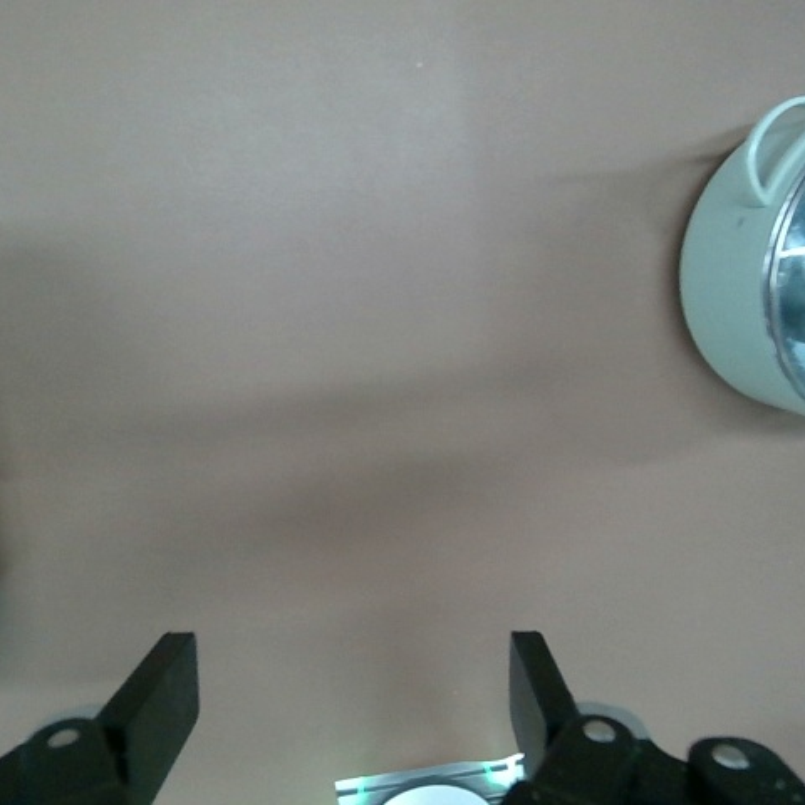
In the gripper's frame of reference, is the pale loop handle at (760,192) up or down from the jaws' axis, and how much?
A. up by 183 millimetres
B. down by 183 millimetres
A
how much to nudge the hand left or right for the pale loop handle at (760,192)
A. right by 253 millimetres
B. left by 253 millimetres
A
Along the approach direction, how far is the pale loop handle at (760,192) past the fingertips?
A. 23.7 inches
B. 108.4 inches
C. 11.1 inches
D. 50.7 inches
C
